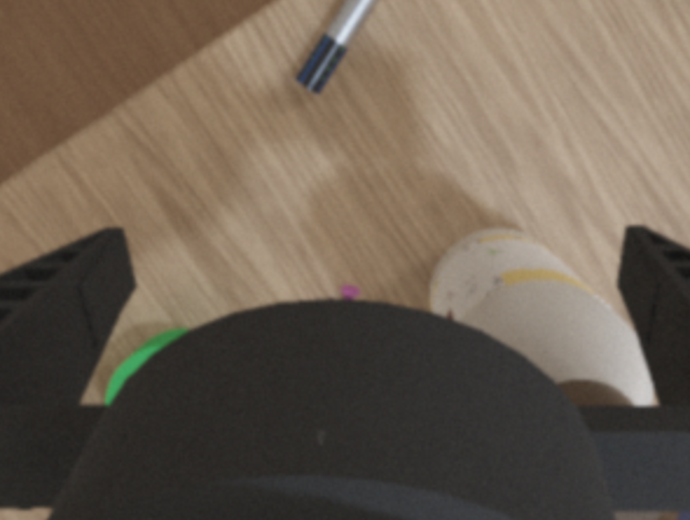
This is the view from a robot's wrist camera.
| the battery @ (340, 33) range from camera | 240 millimeters |
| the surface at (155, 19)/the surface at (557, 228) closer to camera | the surface at (557, 228) |
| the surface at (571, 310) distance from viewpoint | 166 millimeters |
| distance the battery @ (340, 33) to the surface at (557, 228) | 108 millimeters |
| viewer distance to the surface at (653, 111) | 248 millimeters |
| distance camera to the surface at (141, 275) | 276 millimeters |
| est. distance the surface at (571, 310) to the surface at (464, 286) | 46 millimeters |
